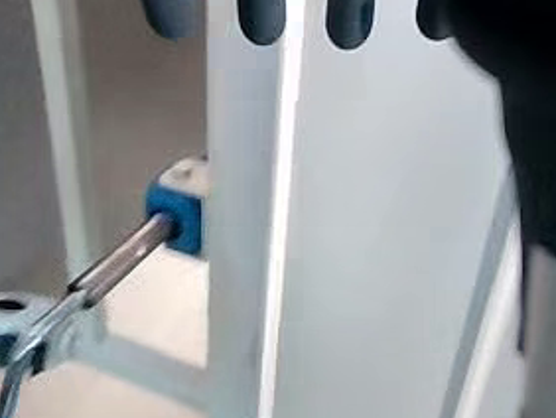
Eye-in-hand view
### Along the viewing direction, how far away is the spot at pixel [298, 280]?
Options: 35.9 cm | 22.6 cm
35.9 cm

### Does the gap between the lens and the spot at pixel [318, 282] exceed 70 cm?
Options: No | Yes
No

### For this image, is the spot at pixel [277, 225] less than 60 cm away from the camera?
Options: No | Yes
Yes

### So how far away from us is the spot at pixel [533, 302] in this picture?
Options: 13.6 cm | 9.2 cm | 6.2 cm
6.2 cm

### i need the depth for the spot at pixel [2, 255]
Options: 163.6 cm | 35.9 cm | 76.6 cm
76.6 cm

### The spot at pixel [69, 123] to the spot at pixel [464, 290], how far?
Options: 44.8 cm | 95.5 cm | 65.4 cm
44.8 cm

